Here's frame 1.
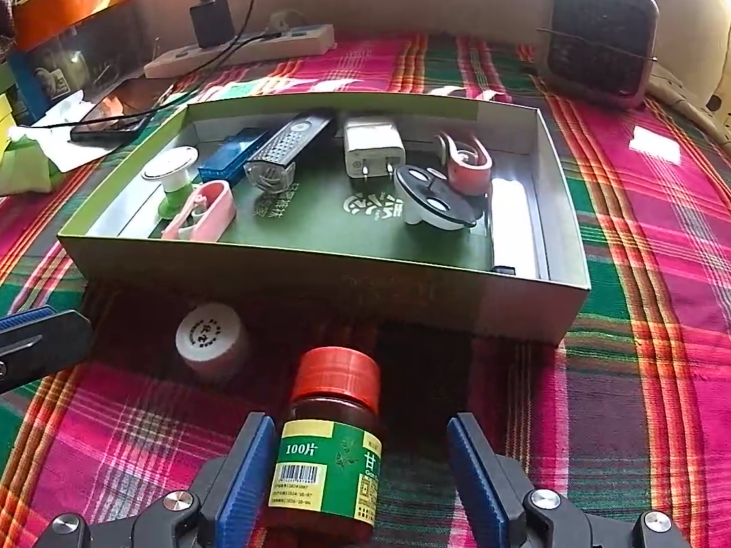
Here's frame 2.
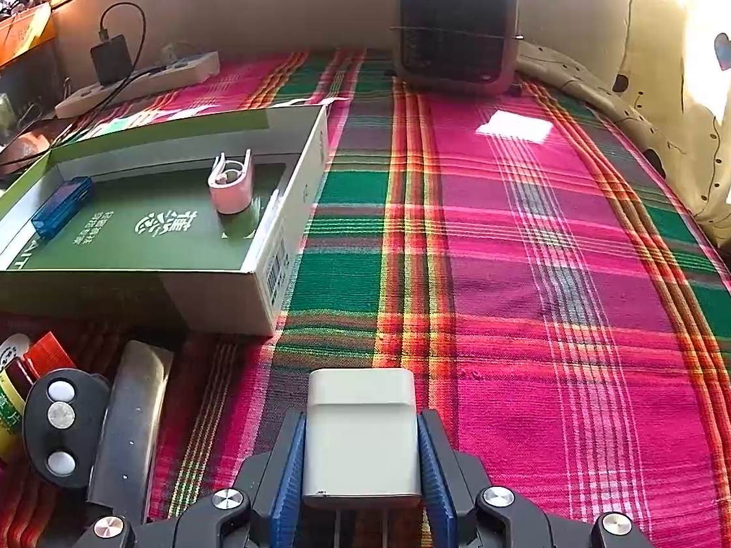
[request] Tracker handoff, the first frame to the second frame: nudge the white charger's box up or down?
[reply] down
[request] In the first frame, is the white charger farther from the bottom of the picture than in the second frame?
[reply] yes
